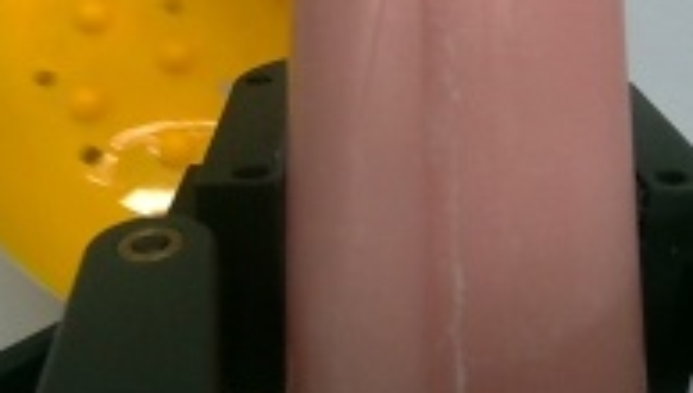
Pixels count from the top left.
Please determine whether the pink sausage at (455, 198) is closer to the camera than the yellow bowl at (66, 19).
yes
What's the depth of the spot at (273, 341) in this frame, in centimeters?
8.5 cm.
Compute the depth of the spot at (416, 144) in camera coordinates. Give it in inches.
Somewhere near 2.8 in.
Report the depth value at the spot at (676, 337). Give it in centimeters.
Approximately 8.1 cm.
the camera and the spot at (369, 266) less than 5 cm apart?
no
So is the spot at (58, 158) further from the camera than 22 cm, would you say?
no
